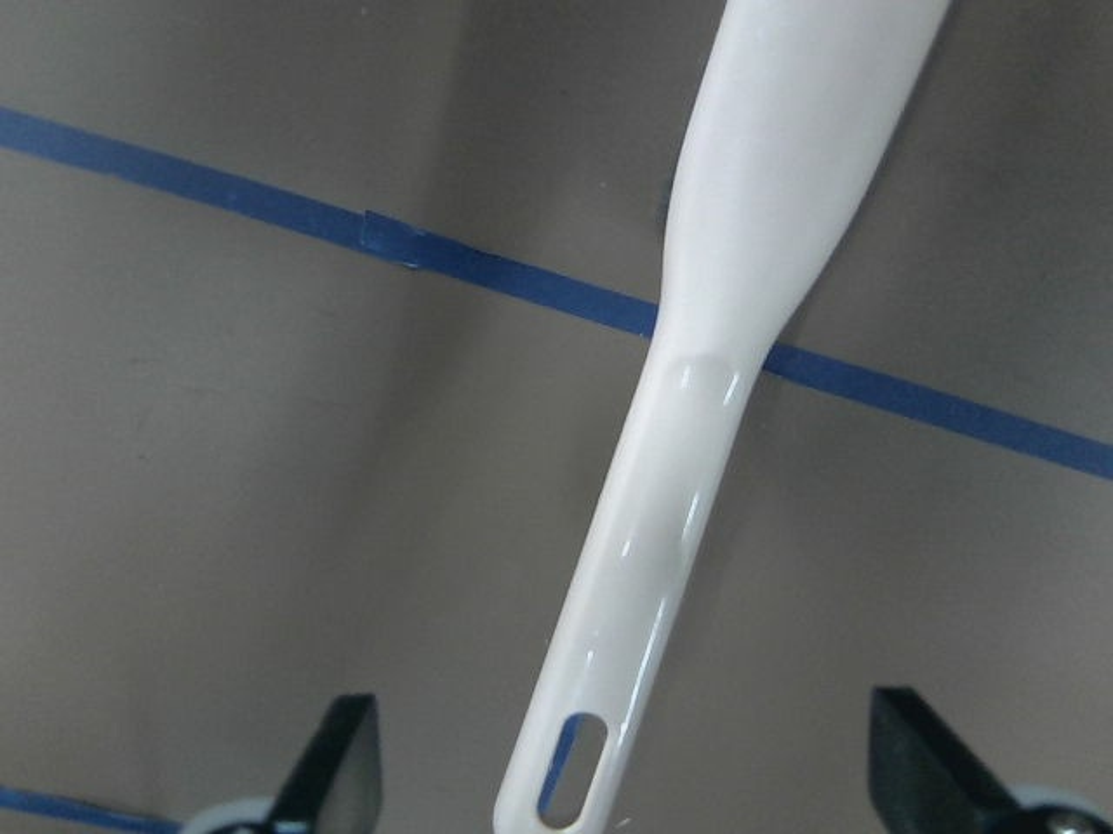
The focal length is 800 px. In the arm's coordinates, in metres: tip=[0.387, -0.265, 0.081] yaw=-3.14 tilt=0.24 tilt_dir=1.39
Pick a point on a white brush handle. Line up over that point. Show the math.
White brush handle: pixel (806, 87)
Spot straight below the gripper: (619, 667)
Error right in the picture ≈ 0.034 m
Error up in the picture ≈ 0.117 m
Picture right, in the arm's axes = (cos(yaw), sin(yaw)) = (cos(-3.14), sin(-3.14)) = (-1.000, -0.002)
Picture up, in the arm's axes = (-sin(yaw), cos(yaw)) = (0.002, -1.000)
Move = error right × picture right + error up × picture up = 0.034 × (-1.000, -0.002) + 0.117 × (0.002, -1.000) = (-0.034, -0.117) m
Target = tip + move = (0.387, -0.265) + (-0.034, -0.117) = (0.353, -0.382) m
Distance to move = √((-0.034)² + (-0.117)²) = 0.122 m
Lined up before the move (within 0.02 m)? 0.122 ≥ 0.02, so no
